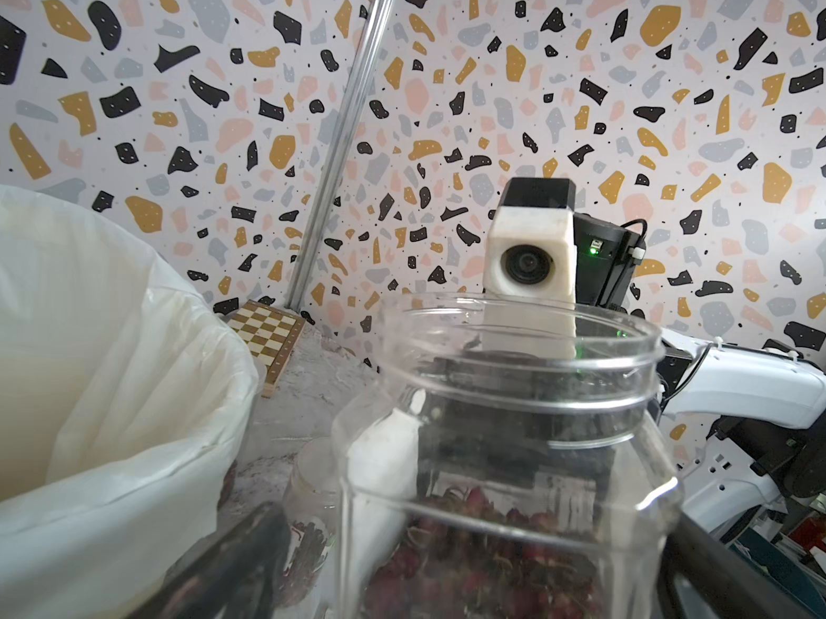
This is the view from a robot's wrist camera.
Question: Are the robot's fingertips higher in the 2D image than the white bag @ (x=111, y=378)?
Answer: No

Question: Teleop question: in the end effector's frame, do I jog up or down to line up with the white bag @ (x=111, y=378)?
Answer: Down

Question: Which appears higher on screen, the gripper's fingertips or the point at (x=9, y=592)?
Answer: The gripper's fingertips

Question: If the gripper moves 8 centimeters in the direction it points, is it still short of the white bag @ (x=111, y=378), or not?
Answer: Yes

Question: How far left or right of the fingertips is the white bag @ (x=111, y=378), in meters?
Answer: 0.230 meters left

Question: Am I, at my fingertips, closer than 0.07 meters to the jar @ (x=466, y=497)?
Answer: Yes

